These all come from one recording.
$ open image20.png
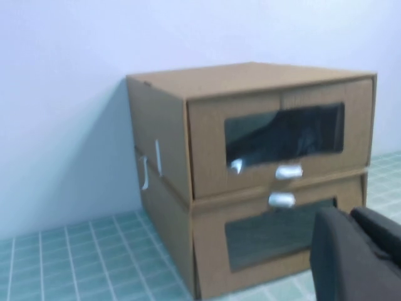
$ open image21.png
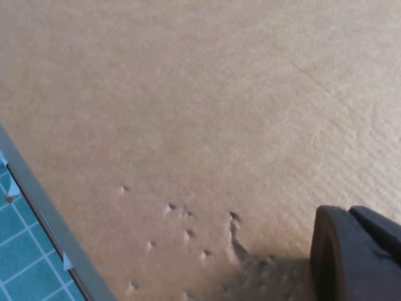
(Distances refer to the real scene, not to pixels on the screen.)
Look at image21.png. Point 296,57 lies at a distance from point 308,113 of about 31 mm.
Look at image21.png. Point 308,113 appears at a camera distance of 149 mm.
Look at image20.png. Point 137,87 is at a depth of 554 mm.
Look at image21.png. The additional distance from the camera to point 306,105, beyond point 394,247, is 60 mm.
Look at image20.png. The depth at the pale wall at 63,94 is 599 mm.
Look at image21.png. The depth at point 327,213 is 111 mm.
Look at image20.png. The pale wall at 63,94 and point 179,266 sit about 320 mm from each other.
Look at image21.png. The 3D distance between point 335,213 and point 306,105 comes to 53 mm.
